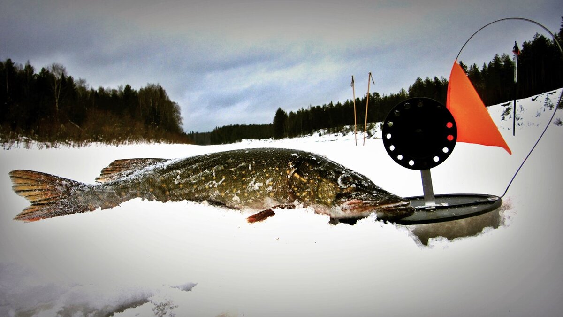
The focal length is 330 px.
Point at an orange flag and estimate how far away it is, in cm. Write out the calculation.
Location: (470, 112)
Edges: (451, 67), (509, 153)
Apparent size = √((509 − 451)² + (153 − 67)²) = 104 px
Actual size ≈ 17.1 cm
Distance from the camera = focal length × actual size ÷ apparent size = 330 × 17.1 ÷ 104 = 54.3 cm
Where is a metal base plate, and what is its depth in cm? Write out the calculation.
Location: (450, 207)
Edges: (396, 221), (501, 201)
Apparent size = √((501 − 396)² + (221 − 201)²) = 107 px
Actual size ≈ 16.7 cm
Distance from the camera = focal length × actual size ÷ apparent size = 330 × 16.7 ÷ 107 = 51.5 cm
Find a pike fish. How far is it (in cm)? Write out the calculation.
Location: (217, 185)
Edges: (12, 185), (409, 202)
Apparent size = √((409 − 12)² + (202 − 185)²) = 397 px
Actual size ≈ 71.7 cm
Distance from the camera = focal length × actual size ÷ apparent size = 330 × 71.7 ÷ 397 = 59.6 cm
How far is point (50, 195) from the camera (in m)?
0.601
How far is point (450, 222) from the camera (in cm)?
45.8
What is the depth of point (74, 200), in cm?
60.8
